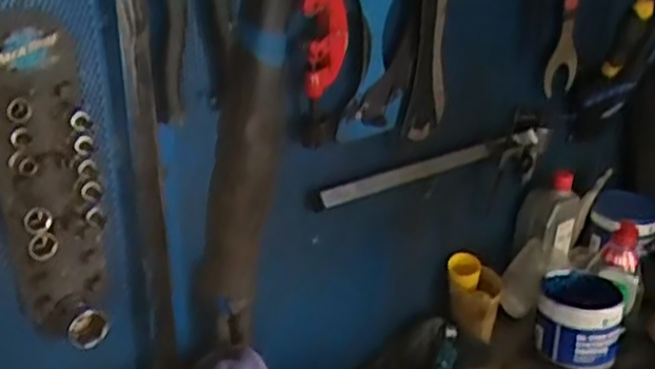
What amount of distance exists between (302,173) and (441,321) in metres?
0.339

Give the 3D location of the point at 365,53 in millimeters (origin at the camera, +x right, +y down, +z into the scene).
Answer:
(38, -131, 744)

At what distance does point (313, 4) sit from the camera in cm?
65.1

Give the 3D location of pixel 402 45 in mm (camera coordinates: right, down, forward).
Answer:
(78, -143, 770)

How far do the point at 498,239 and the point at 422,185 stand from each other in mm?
229

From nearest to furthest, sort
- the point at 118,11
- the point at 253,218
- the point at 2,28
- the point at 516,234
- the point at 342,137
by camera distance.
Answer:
the point at 253,218 → the point at 2,28 → the point at 118,11 → the point at 342,137 → the point at 516,234

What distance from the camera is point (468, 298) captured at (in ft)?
3.123

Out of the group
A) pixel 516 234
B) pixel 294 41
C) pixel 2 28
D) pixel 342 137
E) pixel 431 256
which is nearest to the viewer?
pixel 2 28

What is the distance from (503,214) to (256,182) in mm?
703

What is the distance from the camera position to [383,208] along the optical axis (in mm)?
831

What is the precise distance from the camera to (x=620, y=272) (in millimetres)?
959

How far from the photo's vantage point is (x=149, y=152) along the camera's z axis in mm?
601

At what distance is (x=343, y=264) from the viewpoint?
82.4cm

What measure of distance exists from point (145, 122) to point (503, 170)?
540mm

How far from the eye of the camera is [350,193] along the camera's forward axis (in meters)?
0.781

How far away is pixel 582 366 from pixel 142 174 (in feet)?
1.957

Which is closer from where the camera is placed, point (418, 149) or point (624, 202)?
point (418, 149)

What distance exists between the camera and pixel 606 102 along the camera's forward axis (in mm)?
1092

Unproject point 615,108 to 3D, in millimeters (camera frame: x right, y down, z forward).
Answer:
(428, -113, 1113)

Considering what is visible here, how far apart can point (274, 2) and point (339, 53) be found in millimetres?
333

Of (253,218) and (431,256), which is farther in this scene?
(431,256)

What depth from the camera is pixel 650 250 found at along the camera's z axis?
3.817 ft

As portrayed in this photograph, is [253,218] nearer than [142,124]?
Yes
